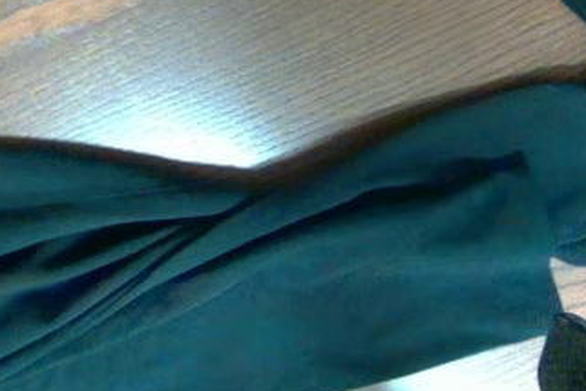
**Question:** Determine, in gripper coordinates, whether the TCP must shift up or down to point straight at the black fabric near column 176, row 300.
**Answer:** down

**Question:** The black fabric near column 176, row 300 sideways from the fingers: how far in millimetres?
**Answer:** left: 42

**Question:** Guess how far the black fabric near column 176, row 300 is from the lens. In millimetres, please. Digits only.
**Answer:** 328

